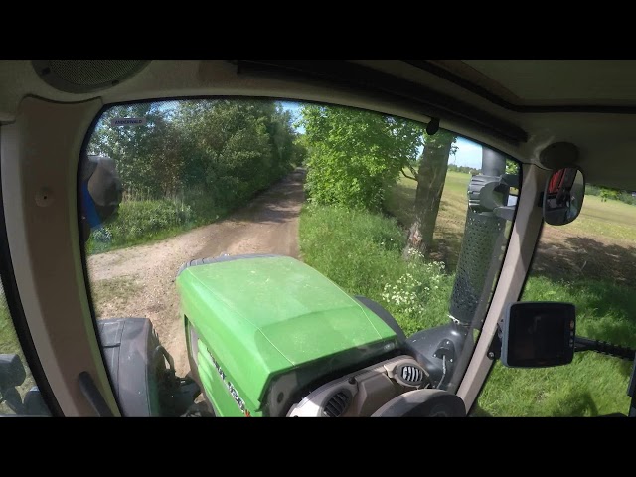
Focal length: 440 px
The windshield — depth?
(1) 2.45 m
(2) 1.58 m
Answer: (2) 1.58 m
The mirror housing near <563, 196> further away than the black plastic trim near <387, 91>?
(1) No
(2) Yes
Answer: (2) Yes
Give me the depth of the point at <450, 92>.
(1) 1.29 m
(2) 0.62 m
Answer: (1) 1.29 m
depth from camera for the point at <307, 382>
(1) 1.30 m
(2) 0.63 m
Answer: (1) 1.30 m
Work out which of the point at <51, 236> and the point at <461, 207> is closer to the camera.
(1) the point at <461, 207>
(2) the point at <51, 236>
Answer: (2) the point at <51, 236>
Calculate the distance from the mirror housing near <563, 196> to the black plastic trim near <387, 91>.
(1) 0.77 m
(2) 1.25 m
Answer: (1) 0.77 m
